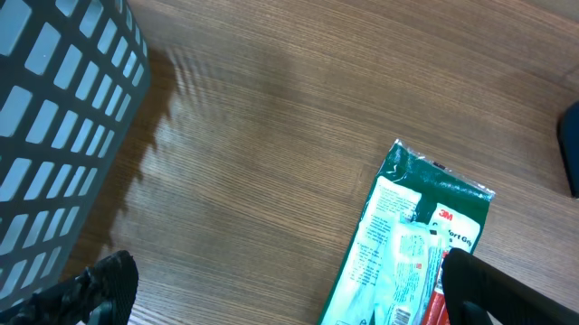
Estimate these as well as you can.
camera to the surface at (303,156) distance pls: Approx. 13.0 inches
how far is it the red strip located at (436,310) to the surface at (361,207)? Approx. 4.8 inches
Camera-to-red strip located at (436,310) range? Approx. 11.0 inches
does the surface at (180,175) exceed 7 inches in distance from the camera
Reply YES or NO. YES
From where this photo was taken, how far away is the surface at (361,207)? Approx. 12.9 inches
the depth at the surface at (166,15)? Approx. 13.2 inches
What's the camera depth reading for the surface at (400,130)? Approx. 13.6 inches
